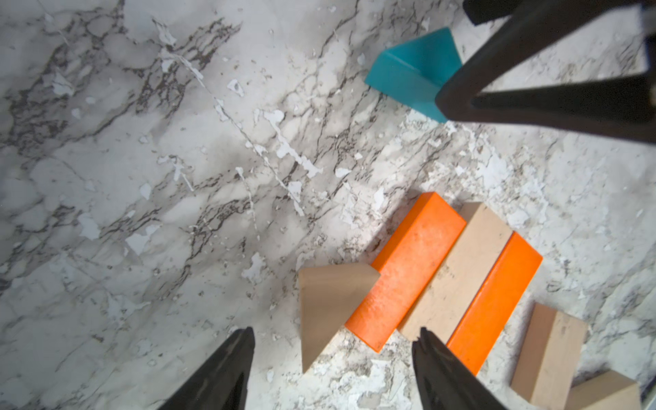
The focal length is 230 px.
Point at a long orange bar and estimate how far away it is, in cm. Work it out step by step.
Location: (411, 257)
Endpoints: (356, 335), (447, 204)
Apparent size = sqrt((447 - 356)^2 + (335 - 204)^2) = 160 px
Real size ≈ 8.8 cm
Distance = focal length * real size / apparent size = 230 * 8.8 / 160 = 12.7 cm
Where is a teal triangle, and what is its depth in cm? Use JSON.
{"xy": [413, 67], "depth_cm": 11.2}
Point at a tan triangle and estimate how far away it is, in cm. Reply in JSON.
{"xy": [333, 298], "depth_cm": 11.0}
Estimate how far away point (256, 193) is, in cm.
12.9
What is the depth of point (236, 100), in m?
0.13
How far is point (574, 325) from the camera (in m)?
0.16
